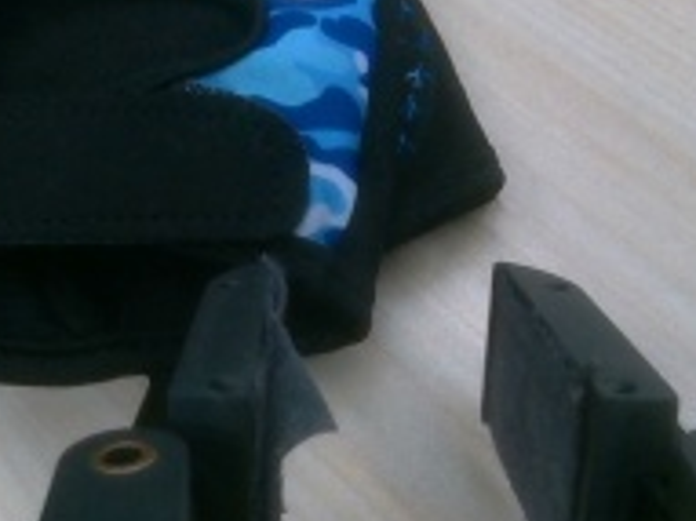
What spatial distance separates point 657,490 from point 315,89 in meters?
0.077

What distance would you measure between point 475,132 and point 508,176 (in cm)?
1.0

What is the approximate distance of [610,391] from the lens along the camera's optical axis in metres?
0.072

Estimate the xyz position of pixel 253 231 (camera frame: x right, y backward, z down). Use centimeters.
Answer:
(-1.3, -10.5, -0.4)

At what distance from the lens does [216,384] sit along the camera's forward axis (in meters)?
0.071

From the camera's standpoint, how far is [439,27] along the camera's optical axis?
0.161 meters

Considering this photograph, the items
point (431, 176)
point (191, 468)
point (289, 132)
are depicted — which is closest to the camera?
point (191, 468)

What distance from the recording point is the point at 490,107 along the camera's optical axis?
5.99 inches

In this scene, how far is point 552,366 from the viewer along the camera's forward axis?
3.13 inches

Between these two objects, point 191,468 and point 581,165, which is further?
point 581,165

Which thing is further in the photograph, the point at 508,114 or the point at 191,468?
the point at 508,114

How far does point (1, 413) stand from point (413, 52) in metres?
0.095

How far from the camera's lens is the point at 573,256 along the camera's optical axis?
0.139 m

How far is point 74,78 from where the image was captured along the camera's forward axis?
0.392 ft

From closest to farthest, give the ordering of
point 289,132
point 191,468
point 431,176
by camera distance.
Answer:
1. point 191,468
2. point 289,132
3. point 431,176

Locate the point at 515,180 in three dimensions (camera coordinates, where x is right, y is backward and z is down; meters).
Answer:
(0.030, -0.146, -0.015)

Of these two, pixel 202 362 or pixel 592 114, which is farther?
pixel 592 114

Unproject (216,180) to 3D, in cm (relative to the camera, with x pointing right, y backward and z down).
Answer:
(-1.9, -11.1, -1.1)

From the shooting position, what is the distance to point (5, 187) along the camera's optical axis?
0.106 meters

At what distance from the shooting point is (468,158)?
5.53 inches

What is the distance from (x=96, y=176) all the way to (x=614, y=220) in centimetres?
8.8

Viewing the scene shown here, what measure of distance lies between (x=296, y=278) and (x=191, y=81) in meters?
0.037

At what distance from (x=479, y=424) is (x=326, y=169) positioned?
4.8 cm
